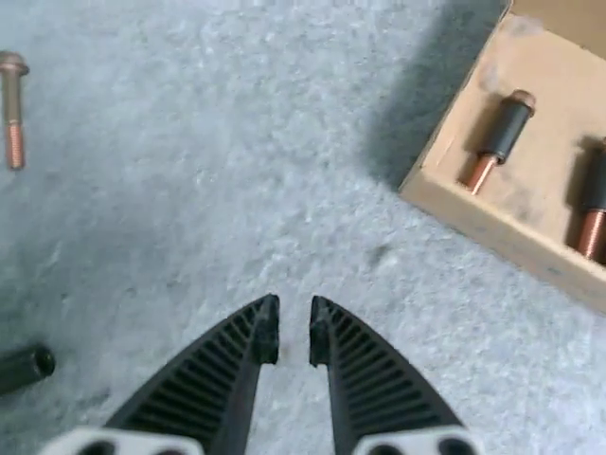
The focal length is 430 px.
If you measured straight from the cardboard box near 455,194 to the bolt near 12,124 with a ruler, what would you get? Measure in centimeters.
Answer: 26.9
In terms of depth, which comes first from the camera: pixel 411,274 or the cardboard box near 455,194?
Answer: cardboard box near 455,194
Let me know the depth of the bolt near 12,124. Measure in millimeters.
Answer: 267
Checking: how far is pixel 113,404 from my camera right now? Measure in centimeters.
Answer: 24.4
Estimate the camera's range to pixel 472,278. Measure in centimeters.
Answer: 25.4
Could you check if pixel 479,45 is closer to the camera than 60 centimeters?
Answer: yes
